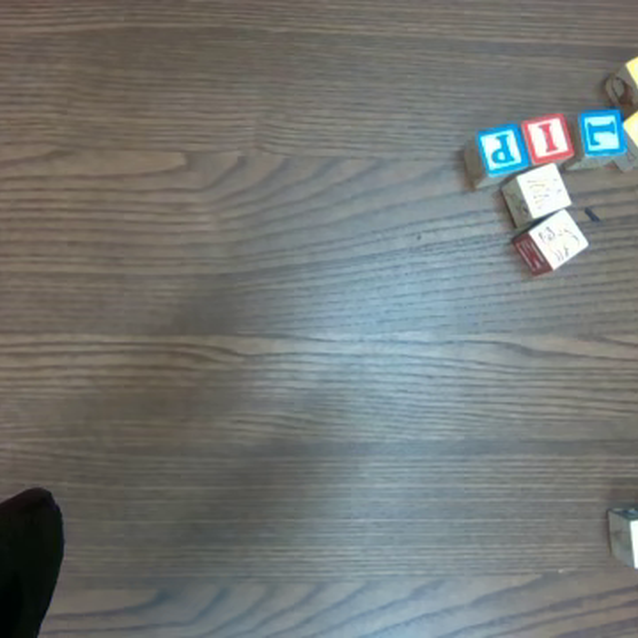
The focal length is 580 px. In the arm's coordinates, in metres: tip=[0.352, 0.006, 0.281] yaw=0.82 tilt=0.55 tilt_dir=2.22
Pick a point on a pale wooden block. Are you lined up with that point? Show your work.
Pale wooden block: pixel (534, 192)
Going straight down, the gripper lands at: (303, 408)
Error right in the picture ≈ 0.146 m
Error up in the picture ≈ 0.144 m
Picture right, in the arm's axes = (cos(yaw), sin(yaw)) = (cos(0.82), sin(0.82)) = (0.682, 0.731)
Picture up, in the arm's axes = (-sin(yaw), cos(yaw)) = (-0.731, 0.682)
Move = error right × picture right + error up × picture up = 0.146 × (0.682, 0.731) + 0.144 × (-0.731, 0.682) = (-0.006, 0.205) m
Goal = tip + move = (0.352, 0.006) + (-0.006, 0.205) = (0.346, 0.211) m
Length of the move = √((-0.006)² + 0.205²) = 0.205 m
Lined up (within 0.02 m)? 0.205 ≥ 0.02, so no
